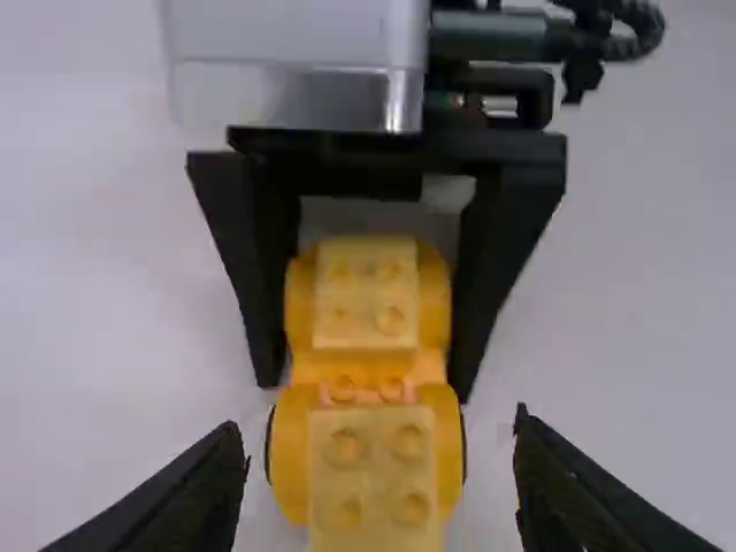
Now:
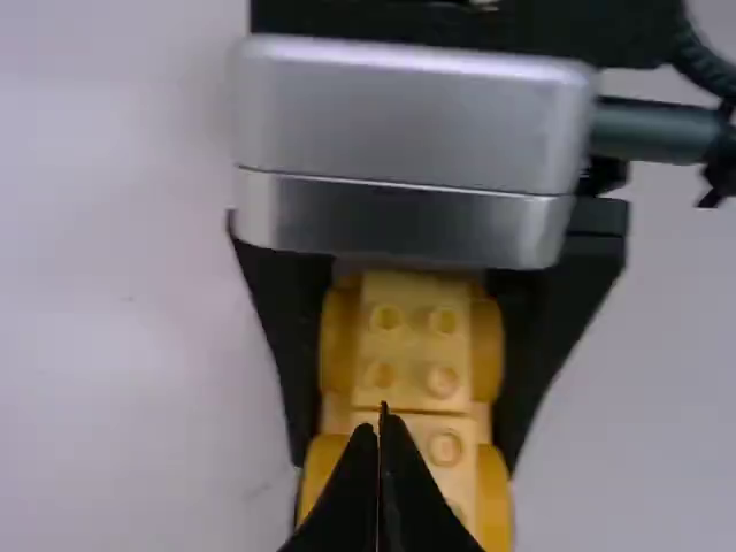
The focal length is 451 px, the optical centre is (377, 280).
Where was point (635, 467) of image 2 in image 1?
[603, 406]
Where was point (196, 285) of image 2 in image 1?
[197, 252]
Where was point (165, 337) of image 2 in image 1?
[169, 297]
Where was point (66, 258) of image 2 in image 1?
[83, 232]
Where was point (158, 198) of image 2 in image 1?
[164, 178]
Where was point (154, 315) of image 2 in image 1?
[160, 279]
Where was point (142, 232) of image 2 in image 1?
[150, 208]
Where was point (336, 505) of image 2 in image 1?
on the gripper
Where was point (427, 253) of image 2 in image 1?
moved
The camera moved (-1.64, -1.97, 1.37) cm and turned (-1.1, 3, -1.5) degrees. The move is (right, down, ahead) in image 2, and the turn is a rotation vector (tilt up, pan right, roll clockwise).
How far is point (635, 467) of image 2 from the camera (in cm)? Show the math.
Same point in image 1: (603, 406)
Lens distortion: small
With the camera's turn undone = (603, 406) rotated by (1.1, -3, 1.5) degrees = (570, 399)
Shift in y = 399 - 467 = -68 px
Pixels from centre = 399 - 280 = 119 px
Depth = (focal length * move down - pixels from centre * move ahead) / shift = (451 * (-1.97) - 119 * 1.37) / (-68) = (-888.47 - 163.03) / (-68) = -1051.5 / (-68) = 15.5 cm
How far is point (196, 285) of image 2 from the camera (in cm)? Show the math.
Same point in image 1: (197, 252)
Lens distortion: small
With the camera's turn undone = (197, 252) rotated by (1.1, -3, 1.5) degrees = (170, 237)
Shift in y = 237 - 285 = -48 px
Pixels from centre = 237 - 280 = -43 px
Depth = (focal length * move down - pixels from centre * move ahead) / shift = (451 * (-1.97) - (-43) * 1.37) / (-48) = (-888.47 - (-58.91)) / (-48) = -829.56 / (-48) = 17.3 cm
